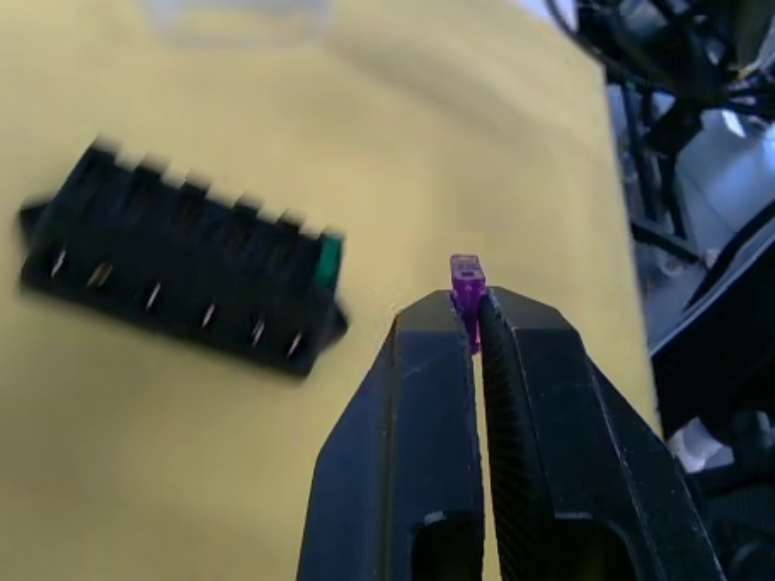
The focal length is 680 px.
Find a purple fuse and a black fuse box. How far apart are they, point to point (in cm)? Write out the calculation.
Purple fuse: at (467, 278), depth ~ 9.9 cm
Black fuse box: at (138, 247), depth ~ 19.9 cm
Offset in the image plane ~ 8.8 cm
Depth offset = 19.9 - 9.9 = 10.0 cm
Distance = sqrt(offset in the image plane**2 + depth offset**2) = sqrt(8.8**2 + 10.0**2) = 13.3 cm
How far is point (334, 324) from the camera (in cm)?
23.2
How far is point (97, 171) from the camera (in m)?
0.207
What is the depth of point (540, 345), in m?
0.076
